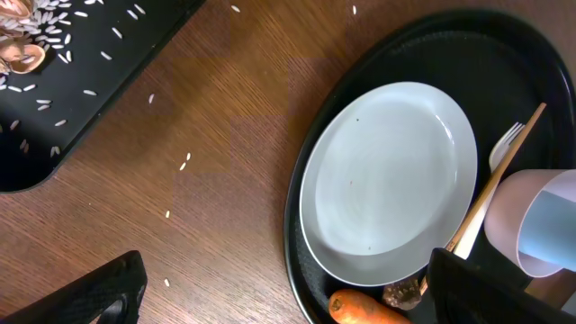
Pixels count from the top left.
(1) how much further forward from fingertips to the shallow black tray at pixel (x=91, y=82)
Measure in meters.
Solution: The shallow black tray at pixel (x=91, y=82) is 0.117 m ahead.
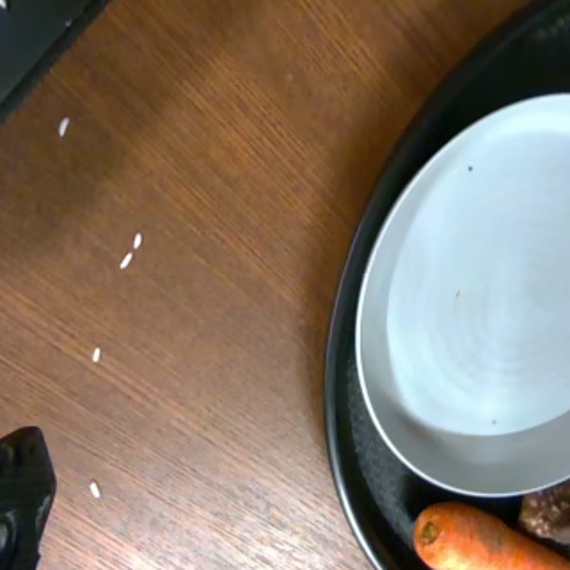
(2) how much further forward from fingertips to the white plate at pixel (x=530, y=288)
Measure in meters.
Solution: The white plate at pixel (x=530, y=288) is 0.170 m ahead.
